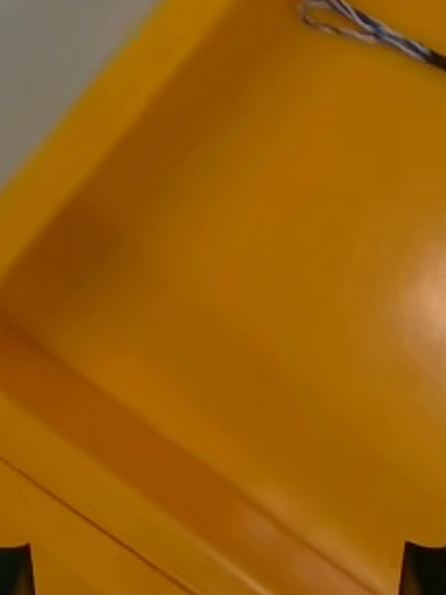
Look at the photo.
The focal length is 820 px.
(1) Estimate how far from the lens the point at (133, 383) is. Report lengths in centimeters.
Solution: 32 centimetres from the camera.
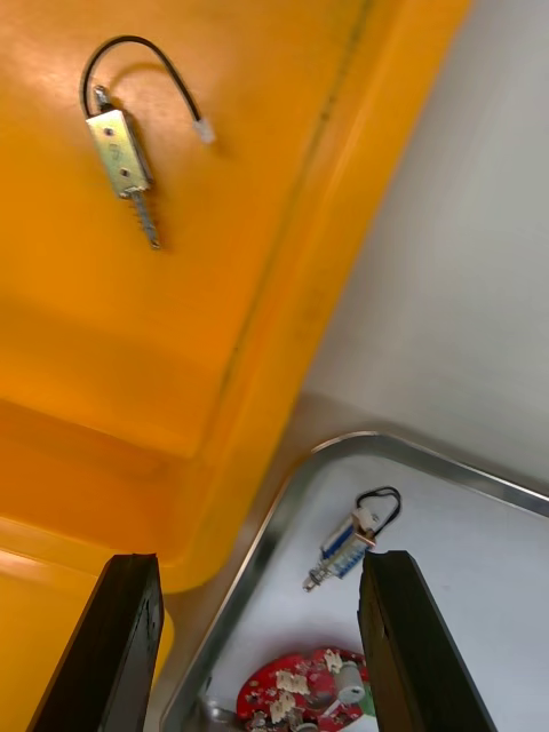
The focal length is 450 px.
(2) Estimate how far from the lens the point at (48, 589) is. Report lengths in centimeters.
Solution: 26 centimetres from the camera.
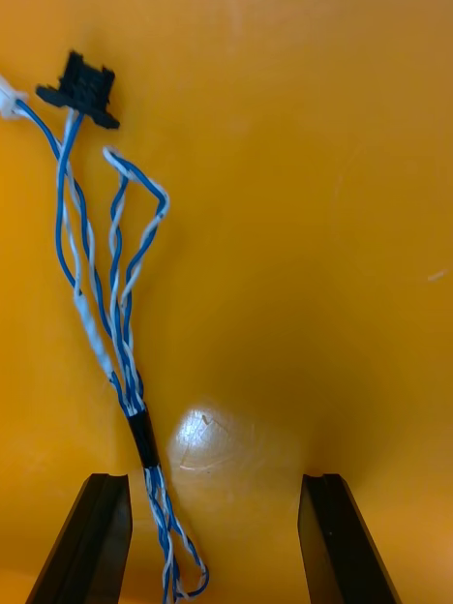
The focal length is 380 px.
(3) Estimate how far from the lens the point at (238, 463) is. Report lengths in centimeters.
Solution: 11 centimetres from the camera.
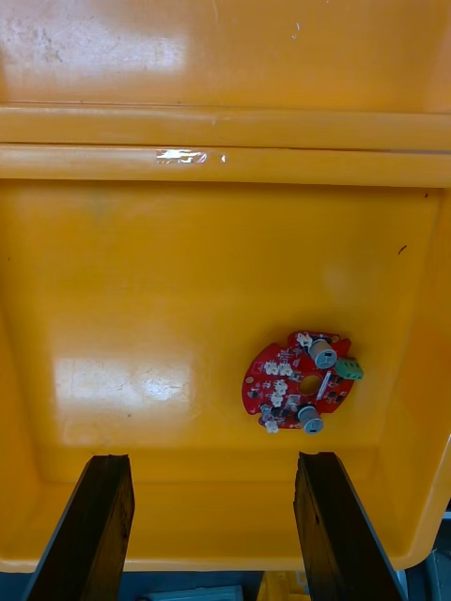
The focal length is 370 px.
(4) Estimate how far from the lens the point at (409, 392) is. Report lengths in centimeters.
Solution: 28 centimetres from the camera.
